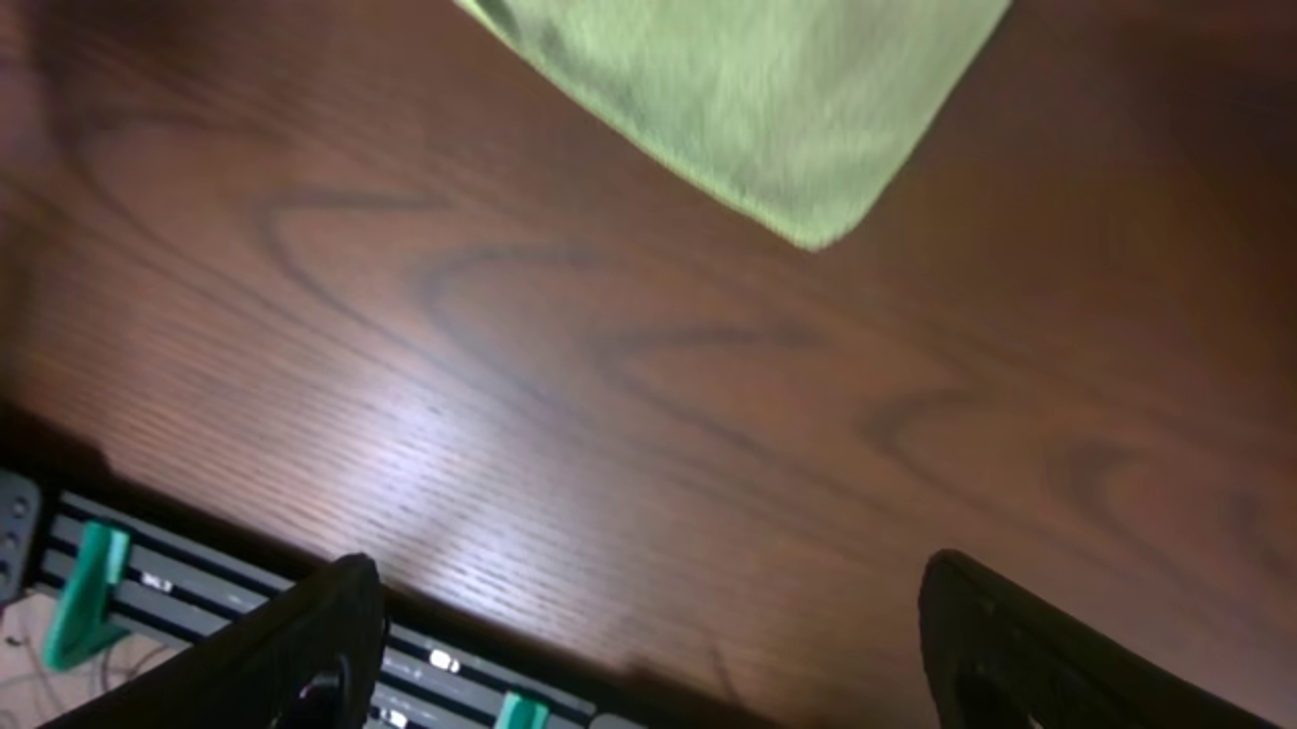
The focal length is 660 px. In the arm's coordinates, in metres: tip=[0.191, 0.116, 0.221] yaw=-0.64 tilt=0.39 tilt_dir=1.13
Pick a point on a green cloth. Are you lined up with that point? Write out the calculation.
Green cloth: pixel (777, 94)
Going straight down, the gripper lands at: (683, 408)
Gap right in the image ≈ 0.045 m
Gap up in the image ≈ 0.151 m
Image right, in the arm's axes = (cos(yaw), sin(yaw)) = (cos(-0.64), sin(-0.64)) = (0.802, -0.597)
Image up, in the arm's axes = (-sin(yaw), cos(yaw)) = (0.597, 0.802)
Move = gap right × image right + gap up × image up = 0.045 × (0.802, -0.597) + 0.151 × (0.597, 0.802) = (0.126, 0.094) m
Target = tip + move = (0.191, 0.116) + (0.126, 0.094) = (0.317, 0.210) m
Distance to move = √(0.126² + 0.094²) = 0.157 m
Lined up (within 0.02 m)? 0.157 ≥ 0.02, so no
